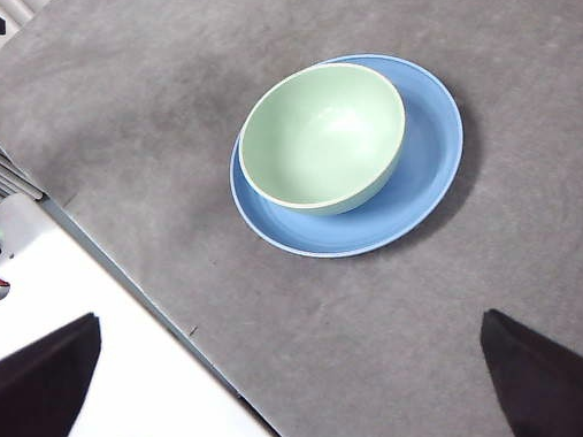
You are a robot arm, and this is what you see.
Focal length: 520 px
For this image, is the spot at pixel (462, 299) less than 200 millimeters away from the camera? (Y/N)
N.
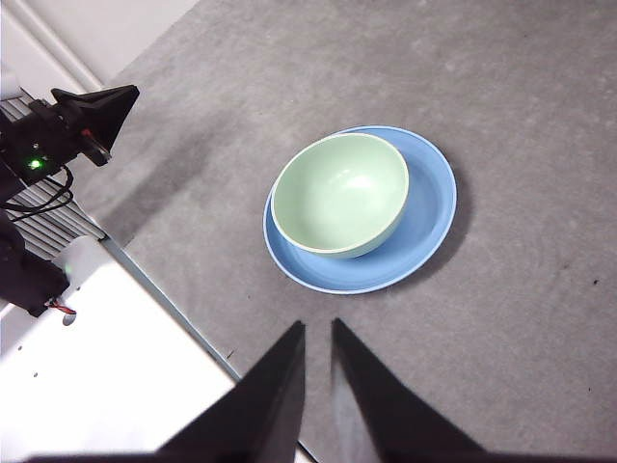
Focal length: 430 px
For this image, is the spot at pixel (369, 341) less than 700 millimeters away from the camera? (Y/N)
Y.
